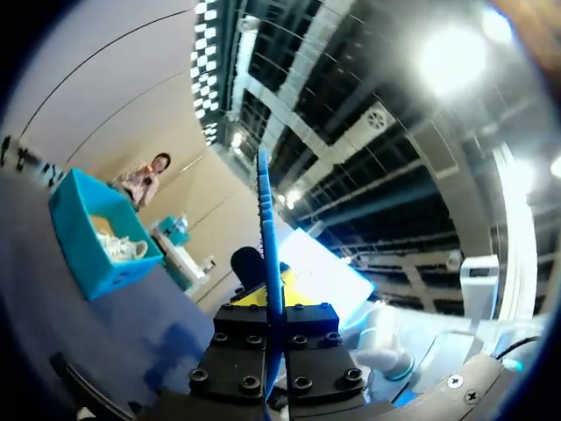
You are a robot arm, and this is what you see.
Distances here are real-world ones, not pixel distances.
As the crow flies, the spot at pixel [230, 274] to the spot at pixel [144, 117] is 2.12 meters.
In this image, the depth of the spot at pixel [307, 224] is roughly 7.67 meters.
Straight-line distance, the spot at pixel [307, 224] to the spot at pixel [423, 269]: 5.09 meters.
The distance from the camera to the spot at pixel [229, 298] comes out to 2.02 meters.
For the spot at pixel [329, 114] versus the spot at pixel [144, 117], closer to the camera is the spot at pixel [144, 117].
The spot at pixel [229, 190] and the spot at pixel [423, 269] differ in depth, and the closer of them is the spot at pixel [229, 190].
